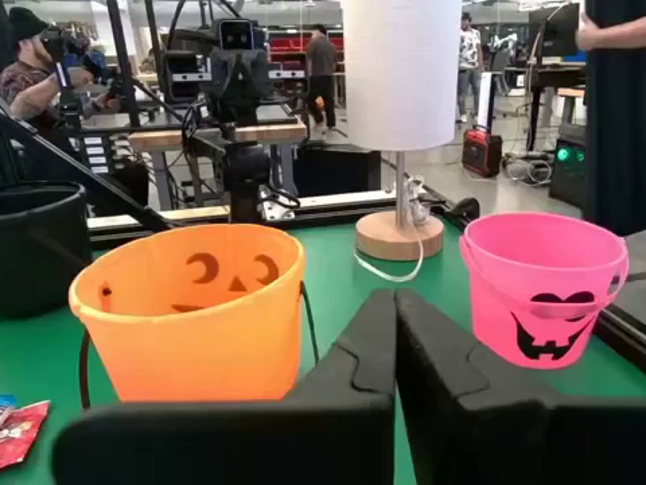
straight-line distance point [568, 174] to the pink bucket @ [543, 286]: 350.9 cm.
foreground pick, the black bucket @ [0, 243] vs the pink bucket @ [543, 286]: The pink bucket.
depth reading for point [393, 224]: 69.8 cm.
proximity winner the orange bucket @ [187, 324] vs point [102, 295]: The orange bucket @ [187, 324].
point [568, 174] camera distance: 334.7 cm.
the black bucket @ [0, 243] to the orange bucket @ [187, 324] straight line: 34.7 cm.
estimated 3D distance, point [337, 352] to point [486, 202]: 364.9 cm.
